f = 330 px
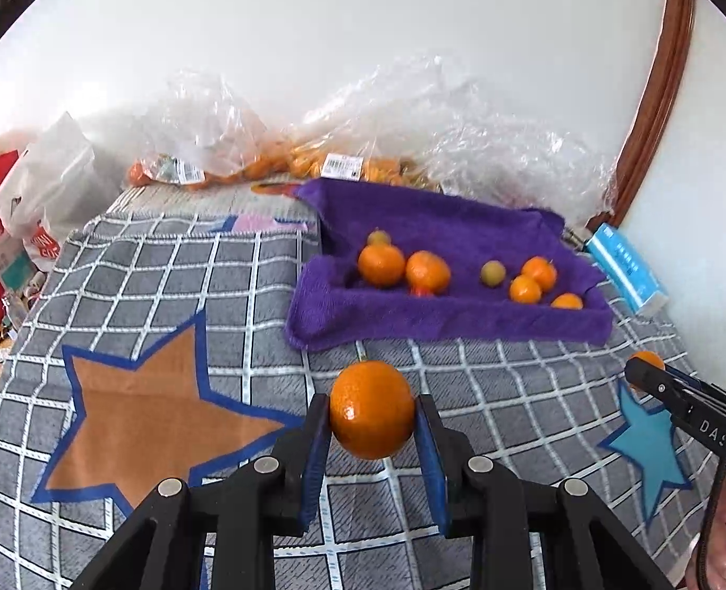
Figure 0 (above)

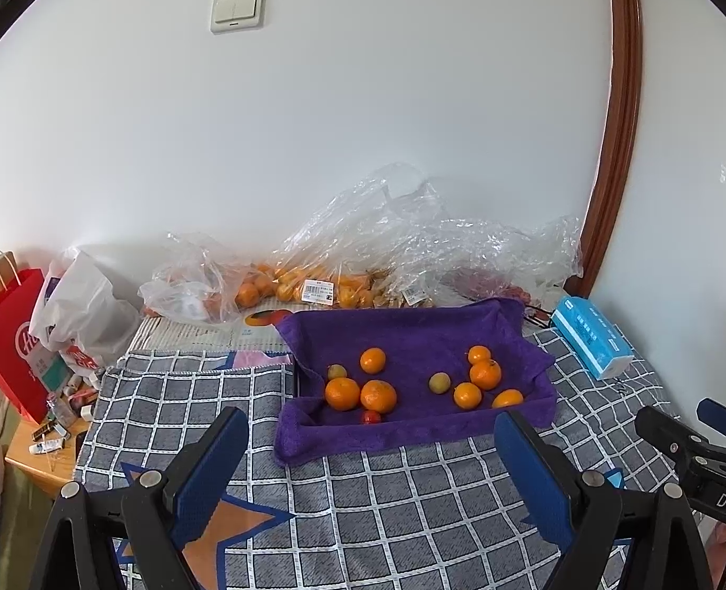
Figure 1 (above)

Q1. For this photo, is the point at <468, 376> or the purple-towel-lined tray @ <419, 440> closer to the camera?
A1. The purple-towel-lined tray @ <419, 440>

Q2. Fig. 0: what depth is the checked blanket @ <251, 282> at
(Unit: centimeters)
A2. Approx. 26.3 cm

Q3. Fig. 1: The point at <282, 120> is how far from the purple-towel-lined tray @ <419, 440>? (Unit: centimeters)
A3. Approx. 52.1 cm

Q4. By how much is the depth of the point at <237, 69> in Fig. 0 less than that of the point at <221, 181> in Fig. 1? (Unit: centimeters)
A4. 12.7 cm

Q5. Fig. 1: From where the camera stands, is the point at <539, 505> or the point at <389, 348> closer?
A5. The point at <539, 505>

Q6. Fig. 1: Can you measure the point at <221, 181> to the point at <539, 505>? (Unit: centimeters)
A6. Approx. 60.4 cm

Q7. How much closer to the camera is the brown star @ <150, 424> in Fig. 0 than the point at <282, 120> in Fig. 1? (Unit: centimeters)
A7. 32.8 cm

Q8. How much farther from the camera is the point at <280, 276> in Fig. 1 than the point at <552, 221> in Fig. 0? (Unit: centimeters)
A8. 11.3 cm

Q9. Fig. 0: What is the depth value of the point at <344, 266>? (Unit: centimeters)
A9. Approx. 26.3 cm

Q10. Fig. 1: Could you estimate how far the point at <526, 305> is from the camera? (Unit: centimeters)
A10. Approx. 55.1 cm

